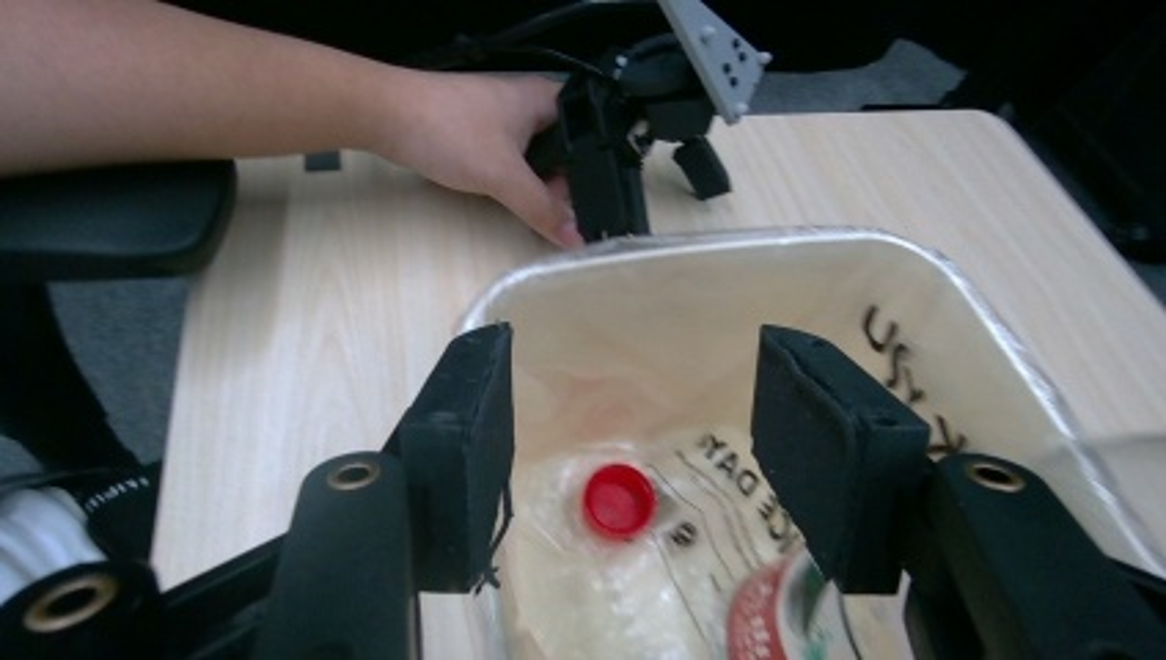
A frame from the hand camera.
Can you tell whether the red-capped bottle seen at (617, 501) is broader than 0.8 inches? Yes or no?

yes

I want to know how far the red-capped bottle seen at (617, 501) is from the camera. Measure in inches. Roughly is fine. Tell me briefly.

The red-capped bottle seen at (617, 501) lies at roughly 11 inches from the camera.

